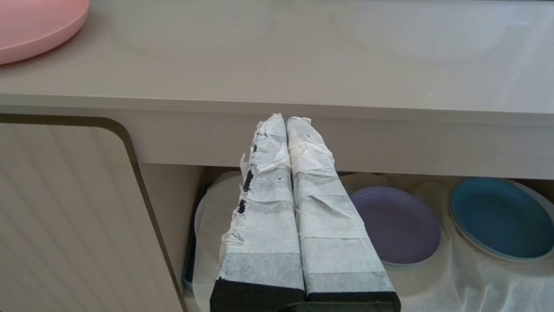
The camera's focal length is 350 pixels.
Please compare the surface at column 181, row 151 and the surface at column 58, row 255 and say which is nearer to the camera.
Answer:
the surface at column 181, row 151
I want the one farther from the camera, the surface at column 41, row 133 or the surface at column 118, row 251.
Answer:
the surface at column 118, row 251
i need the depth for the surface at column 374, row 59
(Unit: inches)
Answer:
roughly 16 inches
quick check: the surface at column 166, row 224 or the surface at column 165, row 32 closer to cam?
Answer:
the surface at column 165, row 32
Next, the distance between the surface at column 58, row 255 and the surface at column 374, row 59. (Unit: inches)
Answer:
roughly 21 inches
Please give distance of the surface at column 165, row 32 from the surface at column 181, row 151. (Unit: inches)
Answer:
roughly 6 inches
